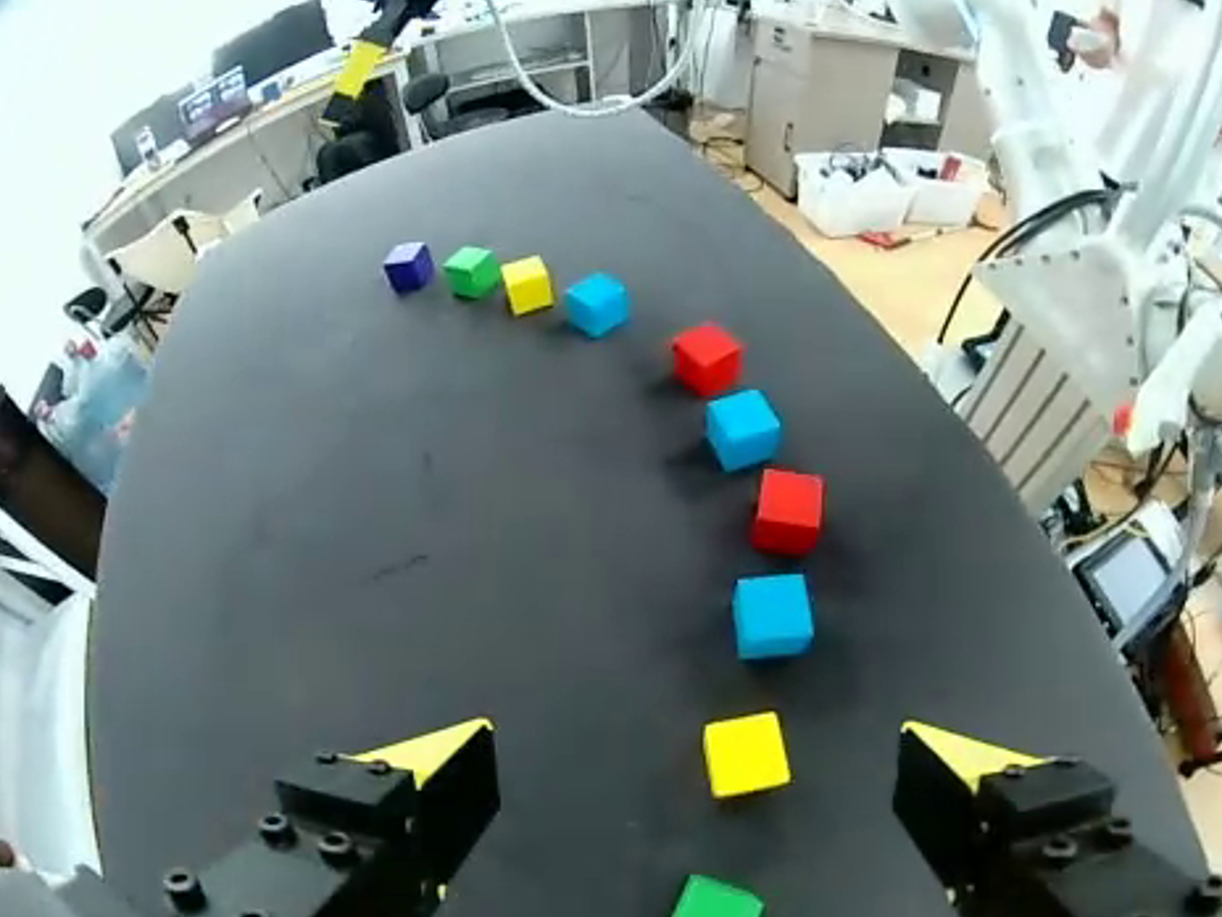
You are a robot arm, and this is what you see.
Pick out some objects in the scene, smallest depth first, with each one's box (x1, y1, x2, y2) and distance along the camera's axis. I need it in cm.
yellow cube: [703, 711, 790, 798]; 21.1 cm
blue cube: [732, 574, 814, 661]; 24.1 cm
red cube: [753, 469, 824, 556]; 26.6 cm
blue cube: [706, 390, 782, 472]; 29.0 cm
red cube: [672, 324, 743, 398]; 31.6 cm
blue cube: [566, 274, 629, 340]; 34.4 cm
yellow cube: [503, 256, 553, 316]; 35.9 cm
green cube: [445, 245, 503, 300]; 36.7 cm
purple cube: [385, 242, 435, 295]; 37.9 cm
office chair: [403, 71, 511, 140]; 142.3 cm
grey cabinet: [745, 21, 898, 198]; 144.9 cm
office chair: [316, 79, 403, 184]; 151.7 cm
white plastic bin: [795, 153, 914, 237]; 165.2 cm
white plastic bin: [885, 148, 988, 227]; 174.8 cm

